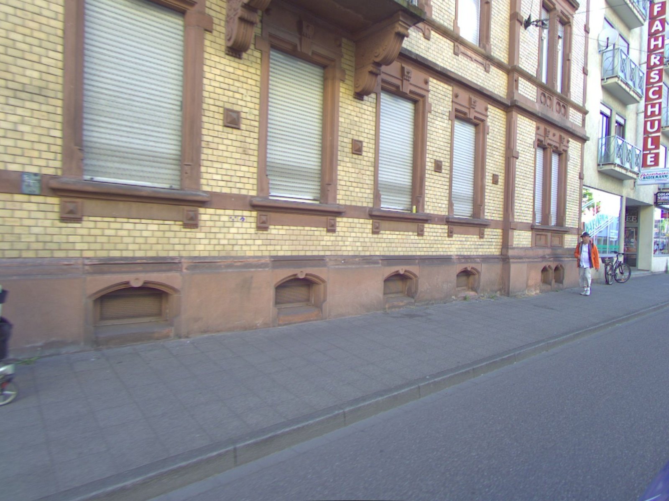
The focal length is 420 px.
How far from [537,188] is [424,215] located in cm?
509

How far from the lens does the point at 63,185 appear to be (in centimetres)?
434

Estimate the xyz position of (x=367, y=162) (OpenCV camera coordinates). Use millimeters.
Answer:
(571, -1456, 7092)

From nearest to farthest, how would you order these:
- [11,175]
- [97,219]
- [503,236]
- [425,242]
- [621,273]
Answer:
[11,175] < [97,219] < [425,242] < [503,236] < [621,273]

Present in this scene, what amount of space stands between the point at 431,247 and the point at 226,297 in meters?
4.45

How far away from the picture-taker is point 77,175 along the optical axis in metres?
4.47

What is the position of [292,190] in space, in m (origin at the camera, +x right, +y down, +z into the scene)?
(-0.64, -0.88, 6.38)

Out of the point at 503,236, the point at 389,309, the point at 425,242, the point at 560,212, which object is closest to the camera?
the point at 389,309

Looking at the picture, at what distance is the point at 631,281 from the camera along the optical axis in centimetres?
1419

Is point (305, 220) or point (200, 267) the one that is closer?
point (200, 267)

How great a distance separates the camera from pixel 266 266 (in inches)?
230

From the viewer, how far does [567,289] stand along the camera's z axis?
37.0 feet

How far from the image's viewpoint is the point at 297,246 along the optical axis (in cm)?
629

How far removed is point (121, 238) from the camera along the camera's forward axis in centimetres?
479

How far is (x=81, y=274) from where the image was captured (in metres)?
4.47

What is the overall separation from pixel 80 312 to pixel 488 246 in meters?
8.18

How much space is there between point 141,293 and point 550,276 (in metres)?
10.4

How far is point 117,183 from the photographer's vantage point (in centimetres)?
466

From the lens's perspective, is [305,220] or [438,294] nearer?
[305,220]

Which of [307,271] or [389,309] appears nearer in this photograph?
[307,271]

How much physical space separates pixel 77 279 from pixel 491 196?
841 centimetres

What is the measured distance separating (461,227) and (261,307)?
16.5ft

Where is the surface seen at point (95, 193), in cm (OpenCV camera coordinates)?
(-255, -59, 457)
